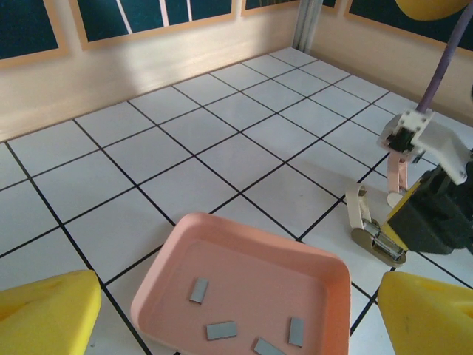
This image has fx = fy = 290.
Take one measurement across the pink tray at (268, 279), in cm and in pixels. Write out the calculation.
Physical size ≈ 18.4 cm
Edges: (150, 269), (349, 331)
Apparent size = √((349 − 150)² + (331 − 269)²) = 208 px
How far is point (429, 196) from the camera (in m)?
0.258
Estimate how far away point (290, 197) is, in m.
0.406
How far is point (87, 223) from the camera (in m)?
0.347
